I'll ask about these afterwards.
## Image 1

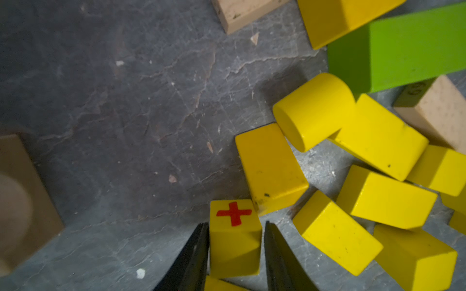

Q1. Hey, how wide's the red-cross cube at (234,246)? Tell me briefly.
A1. About 1.1 in, judging by the image.

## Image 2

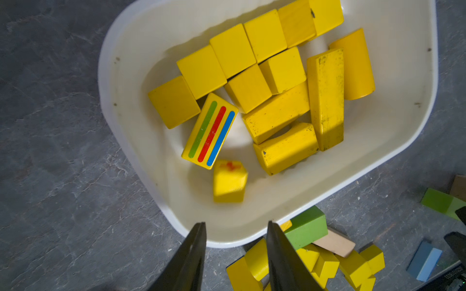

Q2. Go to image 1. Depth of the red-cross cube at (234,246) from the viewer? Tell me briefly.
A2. Roughly 3.4 in from the viewpoint.

